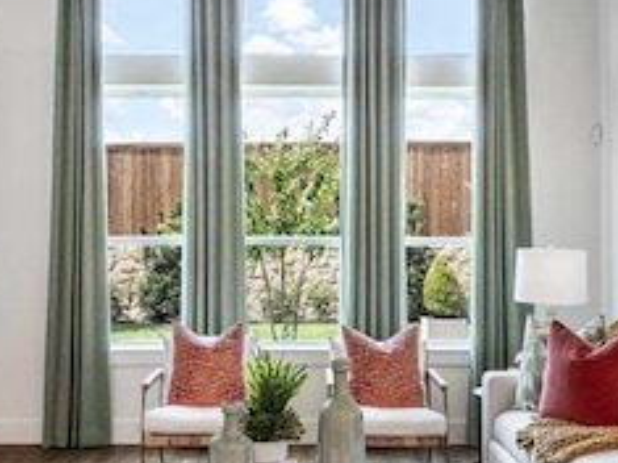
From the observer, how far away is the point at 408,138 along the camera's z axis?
5.81m

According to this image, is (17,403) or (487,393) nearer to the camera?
(487,393)

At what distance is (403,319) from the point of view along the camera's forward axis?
559 centimetres

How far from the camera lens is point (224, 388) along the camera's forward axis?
502 cm

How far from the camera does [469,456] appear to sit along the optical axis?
17.7 feet

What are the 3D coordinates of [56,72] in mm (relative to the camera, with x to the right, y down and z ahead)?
(-1614, -1018, 5588)

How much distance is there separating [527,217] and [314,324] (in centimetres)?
155

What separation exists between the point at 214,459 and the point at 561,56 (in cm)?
397

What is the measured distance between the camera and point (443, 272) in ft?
19.1

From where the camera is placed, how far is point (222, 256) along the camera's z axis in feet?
18.3

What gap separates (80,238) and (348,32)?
216cm

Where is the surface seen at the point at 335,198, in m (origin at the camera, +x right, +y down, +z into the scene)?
(0.17, -0.22, 5.83)

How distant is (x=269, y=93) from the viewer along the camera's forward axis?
581cm

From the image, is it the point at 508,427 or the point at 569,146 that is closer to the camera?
the point at 508,427

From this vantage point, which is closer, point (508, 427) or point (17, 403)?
point (508, 427)

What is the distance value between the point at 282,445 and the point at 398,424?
1504 millimetres

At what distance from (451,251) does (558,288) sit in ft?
4.08

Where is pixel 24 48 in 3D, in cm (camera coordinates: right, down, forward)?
(-185, -119, 570)

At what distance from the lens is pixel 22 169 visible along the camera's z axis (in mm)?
5675

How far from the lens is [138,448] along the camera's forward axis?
552 cm

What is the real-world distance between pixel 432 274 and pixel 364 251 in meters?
0.54
